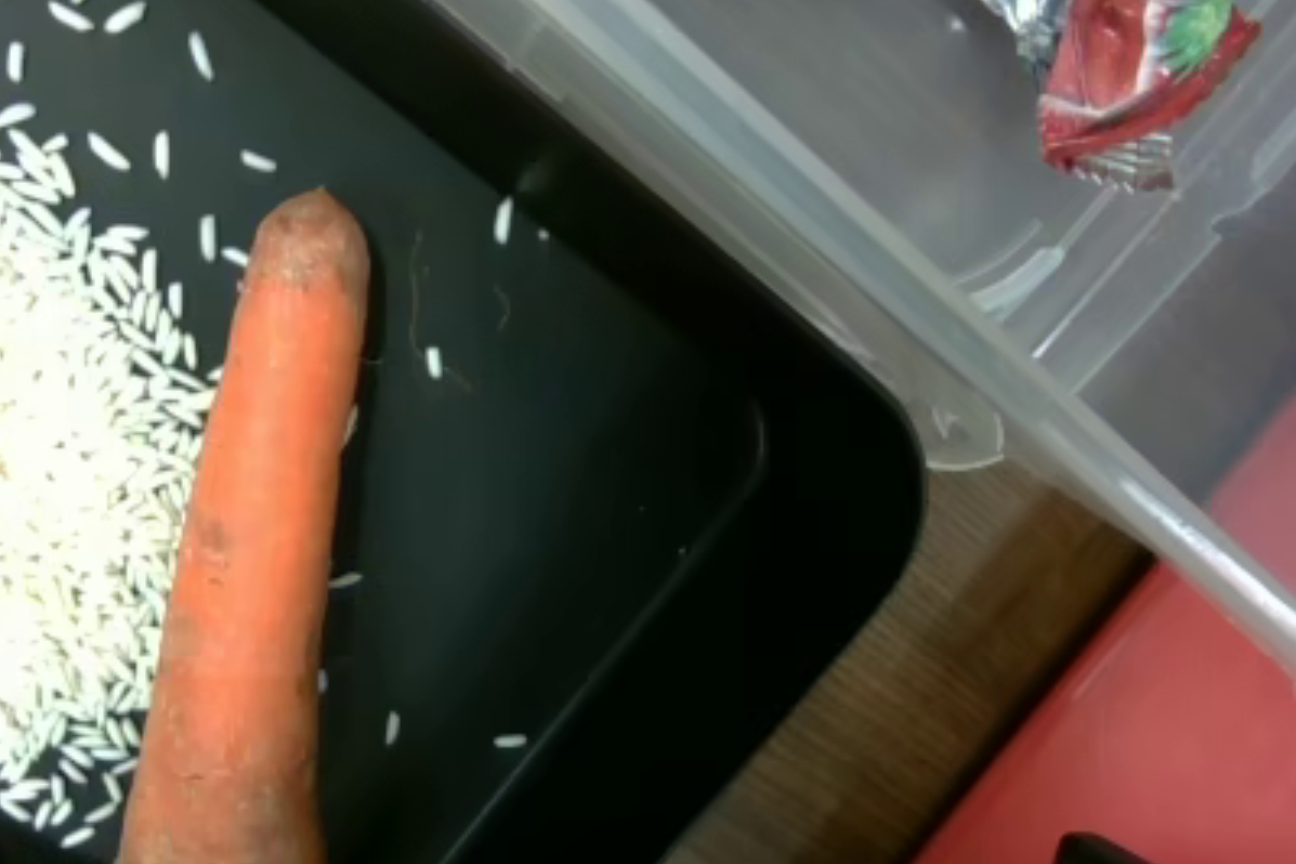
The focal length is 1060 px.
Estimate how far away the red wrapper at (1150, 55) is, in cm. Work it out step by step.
Actual size ≈ 2.3 cm
Endpoints: (1063, 37), (1229, 72)
Size in the image = sqrt((1229 - 1063)^2 + (72 - 37)^2) = 170 px
Distance from the camera = focal length * actual size / size in the image = 1060 * 2.3 / 170 = 14.3 cm
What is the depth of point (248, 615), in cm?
16.5
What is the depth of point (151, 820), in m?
0.172
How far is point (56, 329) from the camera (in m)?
0.168
